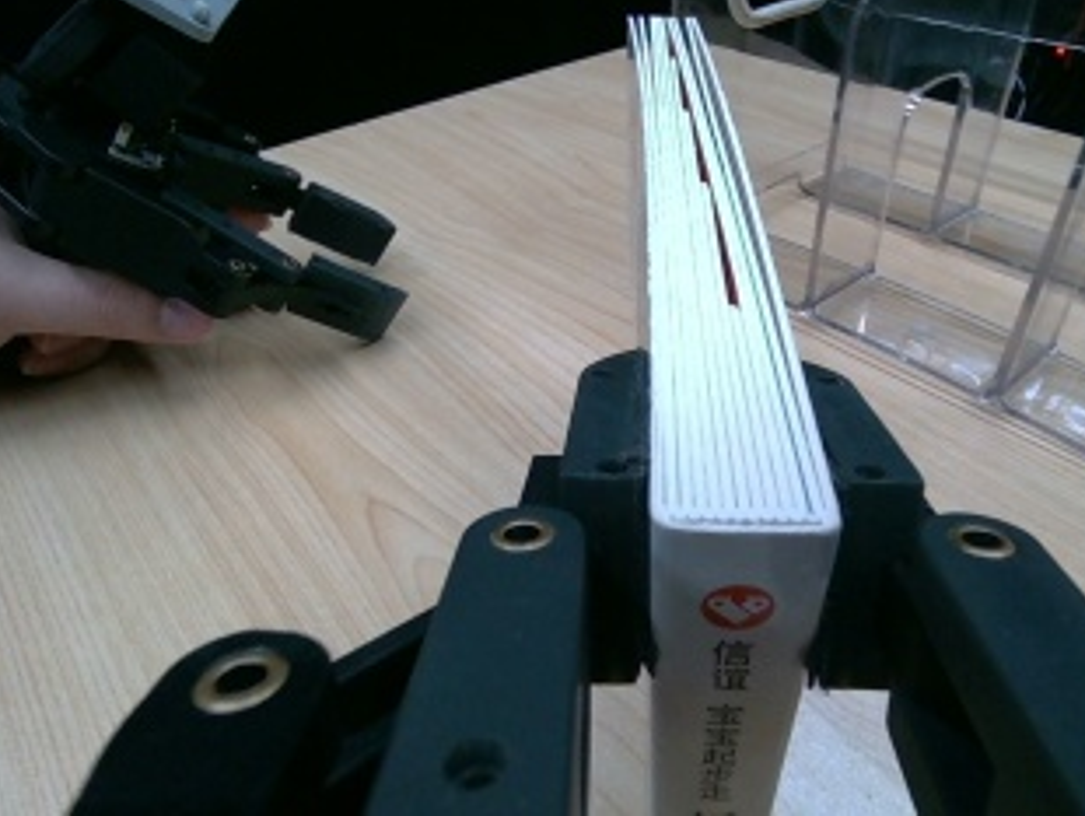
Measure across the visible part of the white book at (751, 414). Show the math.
Actual size ~ 1.7 cm
Edges: (652, 417), (810, 413)
Apparent size = sqrt((810 - 652)**2 + (417 - 413)**2) = 158 px
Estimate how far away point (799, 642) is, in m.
0.077
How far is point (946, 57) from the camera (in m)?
0.295
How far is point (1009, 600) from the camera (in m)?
0.064
